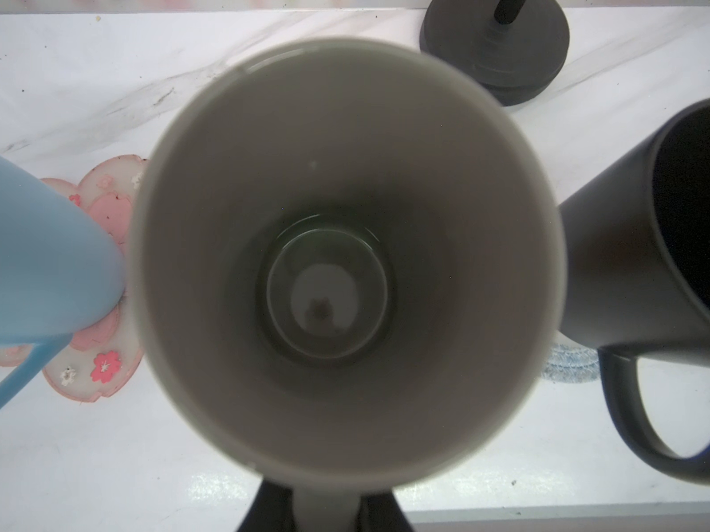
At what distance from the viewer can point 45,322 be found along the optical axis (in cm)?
12.9

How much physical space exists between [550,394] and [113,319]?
0.28 m

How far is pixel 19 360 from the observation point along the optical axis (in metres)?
0.17

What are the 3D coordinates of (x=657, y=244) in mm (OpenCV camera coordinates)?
(92, -6, 102)

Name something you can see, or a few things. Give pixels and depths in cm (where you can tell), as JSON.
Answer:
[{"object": "grey cup", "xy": [345, 257]}, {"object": "pink flower coaster", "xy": [105, 364], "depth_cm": 17.2}]

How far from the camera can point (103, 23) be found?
22.8 centimetres

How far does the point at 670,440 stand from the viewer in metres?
0.20

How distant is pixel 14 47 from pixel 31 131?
3.30 inches

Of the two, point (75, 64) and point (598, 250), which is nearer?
point (598, 250)

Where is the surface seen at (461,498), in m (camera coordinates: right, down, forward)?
(0.059, 0.123, 0.179)

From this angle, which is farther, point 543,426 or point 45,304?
point 543,426

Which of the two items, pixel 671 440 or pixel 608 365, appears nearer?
pixel 608 365

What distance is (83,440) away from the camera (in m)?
0.16

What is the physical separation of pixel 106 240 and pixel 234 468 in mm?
146

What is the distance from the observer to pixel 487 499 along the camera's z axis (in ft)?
0.59

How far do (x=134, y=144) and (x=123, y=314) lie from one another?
11.9 cm

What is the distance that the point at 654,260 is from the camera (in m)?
0.10

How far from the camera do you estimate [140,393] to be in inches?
6.75
